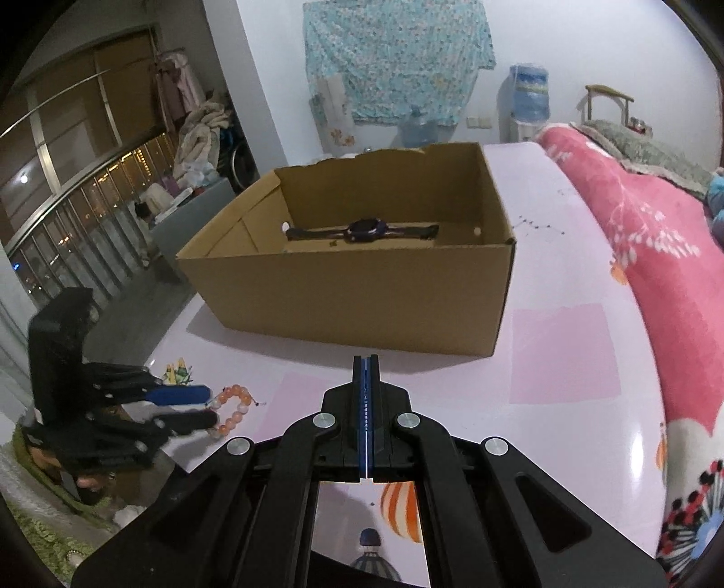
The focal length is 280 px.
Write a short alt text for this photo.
A robot gripper faces an open cardboard box with a watch inside, on a pale pink table in a lived-in room.

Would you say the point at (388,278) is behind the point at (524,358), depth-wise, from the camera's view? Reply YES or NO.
NO

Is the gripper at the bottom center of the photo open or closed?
The gripper looks closed, with its two fingers together.

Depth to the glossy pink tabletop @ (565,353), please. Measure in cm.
Approximately 18.5 cm

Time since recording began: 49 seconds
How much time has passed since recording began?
49 seconds

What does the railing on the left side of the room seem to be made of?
Metal

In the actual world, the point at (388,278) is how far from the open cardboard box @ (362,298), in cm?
Approximately 2.9 cm

